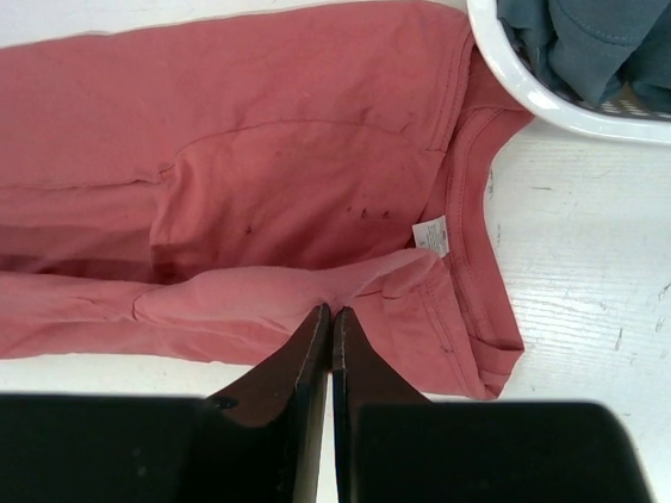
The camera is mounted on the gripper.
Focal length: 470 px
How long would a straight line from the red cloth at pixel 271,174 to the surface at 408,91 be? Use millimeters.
105 mm

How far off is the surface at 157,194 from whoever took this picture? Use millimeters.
354 mm

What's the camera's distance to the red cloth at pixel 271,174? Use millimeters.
319 mm

